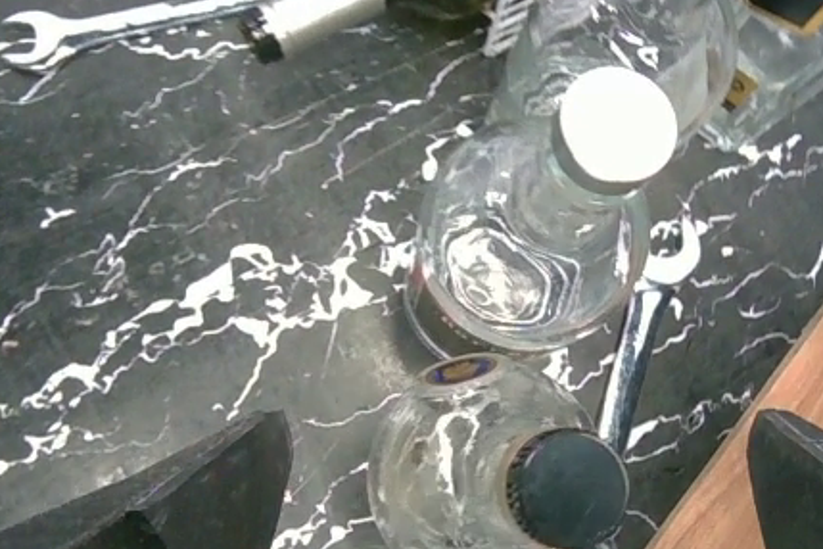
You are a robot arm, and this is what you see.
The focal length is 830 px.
Q1. If this picture were projected onto a screen, which side would the labelled bottle at [536, 227] be on for the audience in front: right or left?
a) left b) right
A1. b) right

Q2. Hit the labelled bottle at [536, 227] sideways toward the farthest side edge of the frame. Which way is that, right or left?
a) left b) right
A2. a) left

